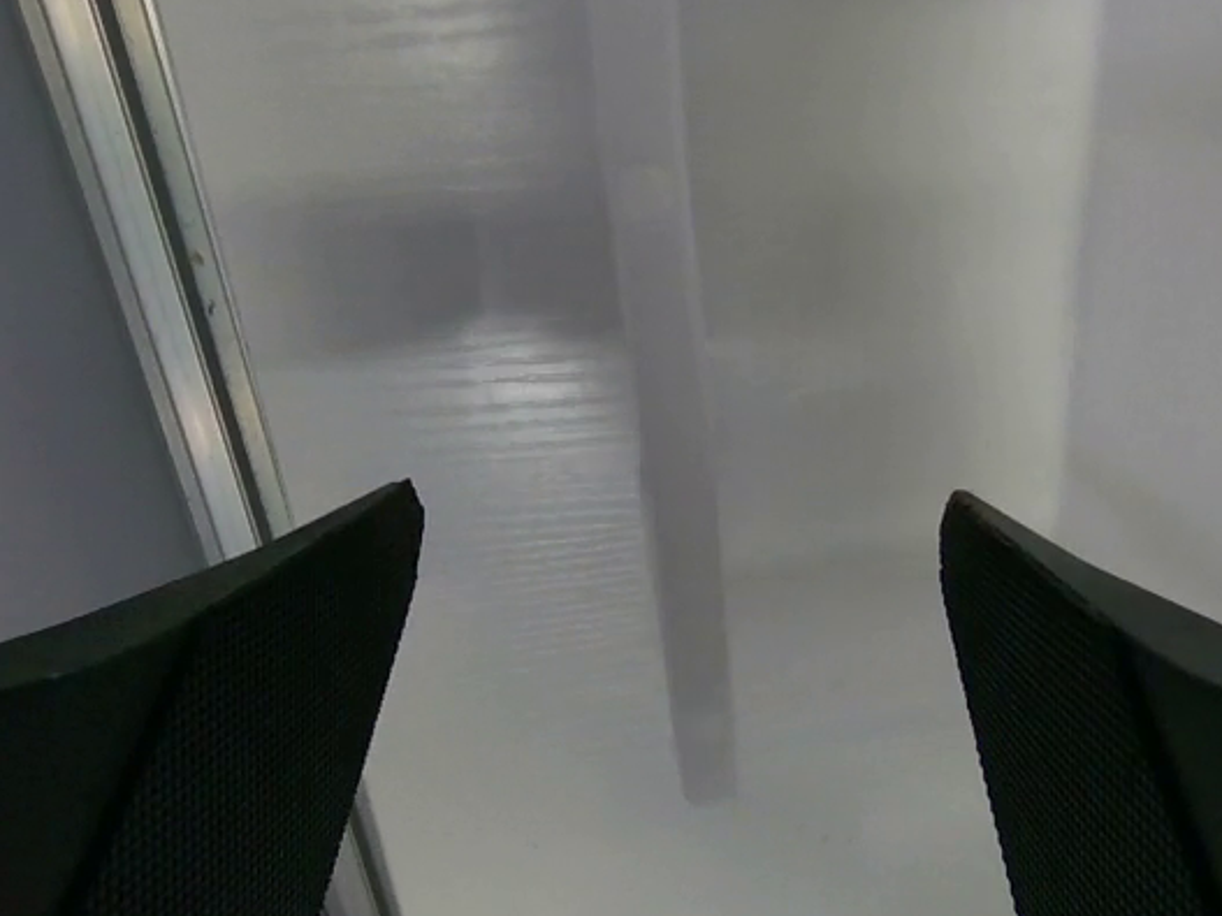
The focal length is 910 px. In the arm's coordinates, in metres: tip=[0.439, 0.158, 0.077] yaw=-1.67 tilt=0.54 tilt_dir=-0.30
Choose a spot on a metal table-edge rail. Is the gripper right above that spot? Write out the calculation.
Metal table-edge rail: pixel (147, 233)
Spot straight below the gripper: (654, 378)
Error right in the picture ≈ -0.105 m
Error up in the picture ≈ 0.036 m
Picture right, in the arm's axes = (cos(yaw), sin(yaw)) = (cos(-1.67), sin(-1.67)) = (-0.099, -0.995)
Picture up, in the arm's axes = (-sin(yaw), cos(yaw)) = (0.995, -0.099)
Move = error right × picture right + error up × picture up = -0.105 × (-0.099, -0.995) + 0.036 × (0.995, -0.099) = (0.046, 0.101) m
Goal = tip + move = (0.439, 0.158) + (0.046, 0.101) = (0.485, 0.259) m
Distance to move = √(0.046² + 0.101²) = 0.111 m
Lined up (within 0.02 m)? 0.111 ≥ 0.02, so no
